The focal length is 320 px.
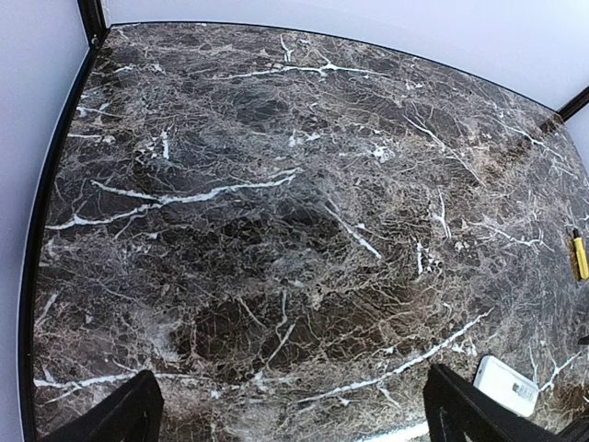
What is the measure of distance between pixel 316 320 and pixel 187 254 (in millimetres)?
141

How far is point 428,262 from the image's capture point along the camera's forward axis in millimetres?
349

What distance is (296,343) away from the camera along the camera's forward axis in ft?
0.938

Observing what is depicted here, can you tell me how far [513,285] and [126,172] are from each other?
526 millimetres

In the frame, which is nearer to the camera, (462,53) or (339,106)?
(339,106)

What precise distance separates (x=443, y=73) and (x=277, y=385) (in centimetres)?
59.3

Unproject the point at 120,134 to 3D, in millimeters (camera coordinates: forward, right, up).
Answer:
(326, -196, 102)

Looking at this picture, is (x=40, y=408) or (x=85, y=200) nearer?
(x=40, y=408)

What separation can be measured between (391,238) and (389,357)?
13.4 centimetres

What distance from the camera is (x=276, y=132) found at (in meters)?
0.370

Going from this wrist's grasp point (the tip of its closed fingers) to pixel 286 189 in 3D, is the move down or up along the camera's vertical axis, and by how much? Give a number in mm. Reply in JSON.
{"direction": "up", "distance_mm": 90}

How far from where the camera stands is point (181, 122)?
0.349 m

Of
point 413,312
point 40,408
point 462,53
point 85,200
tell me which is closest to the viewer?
point 40,408

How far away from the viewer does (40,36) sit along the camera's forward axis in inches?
10.51

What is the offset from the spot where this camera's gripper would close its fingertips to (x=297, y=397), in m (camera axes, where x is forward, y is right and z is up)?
(0.174, 0.008, -0.110)

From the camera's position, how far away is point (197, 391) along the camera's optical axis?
9.85 inches

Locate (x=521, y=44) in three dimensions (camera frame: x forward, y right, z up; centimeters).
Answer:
(47.9, 51.0, 38.7)

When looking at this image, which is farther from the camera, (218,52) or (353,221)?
(218,52)

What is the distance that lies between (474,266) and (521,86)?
572 mm

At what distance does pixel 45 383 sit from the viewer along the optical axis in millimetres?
215

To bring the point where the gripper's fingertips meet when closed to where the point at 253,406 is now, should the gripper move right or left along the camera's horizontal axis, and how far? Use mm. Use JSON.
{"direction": "left", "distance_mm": 33}

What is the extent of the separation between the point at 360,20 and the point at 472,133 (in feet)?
0.910

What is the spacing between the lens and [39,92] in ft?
0.958

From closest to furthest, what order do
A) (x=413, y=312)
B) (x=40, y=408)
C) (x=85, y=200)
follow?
(x=40, y=408) → (x=85, y=200) → (x=413, y=312)

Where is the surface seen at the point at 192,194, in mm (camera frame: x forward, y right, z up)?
(319, -98, 29)

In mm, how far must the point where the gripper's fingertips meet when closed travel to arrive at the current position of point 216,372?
199

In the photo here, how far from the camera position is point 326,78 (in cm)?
42.6
